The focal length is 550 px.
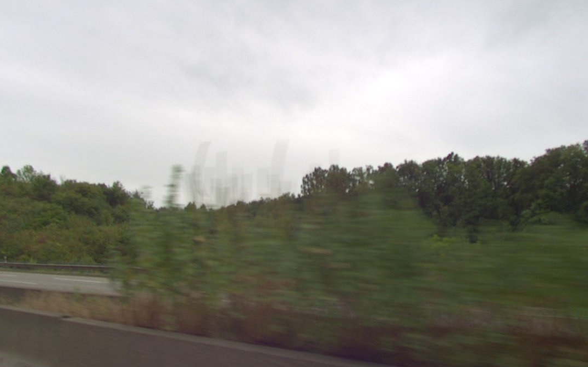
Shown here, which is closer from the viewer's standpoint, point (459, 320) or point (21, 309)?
point (459, 320)

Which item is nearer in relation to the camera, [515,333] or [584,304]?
[584,304]

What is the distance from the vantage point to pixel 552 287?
2518 mm

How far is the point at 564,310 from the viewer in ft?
8.00

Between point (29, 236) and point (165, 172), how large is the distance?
71.8 metres

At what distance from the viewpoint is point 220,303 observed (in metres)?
17.1

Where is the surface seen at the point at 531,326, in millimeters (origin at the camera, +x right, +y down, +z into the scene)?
(1122, 660, 2614)

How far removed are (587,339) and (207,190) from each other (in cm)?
271

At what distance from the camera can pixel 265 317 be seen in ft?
43.1

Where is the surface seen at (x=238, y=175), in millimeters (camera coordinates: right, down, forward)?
(-433, -63, 4222)

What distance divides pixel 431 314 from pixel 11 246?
222 feet

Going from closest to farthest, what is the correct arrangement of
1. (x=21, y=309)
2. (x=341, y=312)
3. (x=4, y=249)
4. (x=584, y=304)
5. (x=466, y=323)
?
(x=584, y=304) < (x=466, y=323) < (x=21, y=309) < (x=341, y=312) < (x=4, y=249)

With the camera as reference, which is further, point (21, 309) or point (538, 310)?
point (21, 309)

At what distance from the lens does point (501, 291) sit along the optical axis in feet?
8.85

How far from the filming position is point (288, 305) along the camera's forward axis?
1673 centimetres

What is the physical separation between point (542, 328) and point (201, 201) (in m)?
2.61

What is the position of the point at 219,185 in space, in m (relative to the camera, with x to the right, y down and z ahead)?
(-0.58, 0.01, 4.21)

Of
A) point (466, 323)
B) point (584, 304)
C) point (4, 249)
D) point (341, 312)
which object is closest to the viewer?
point (584, 304)

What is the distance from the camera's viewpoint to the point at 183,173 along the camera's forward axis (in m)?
4.20

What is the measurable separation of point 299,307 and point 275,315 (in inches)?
111

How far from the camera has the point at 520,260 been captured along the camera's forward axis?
2603 mm

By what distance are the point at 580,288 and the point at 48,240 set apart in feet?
244

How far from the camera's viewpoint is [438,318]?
8.86 feet
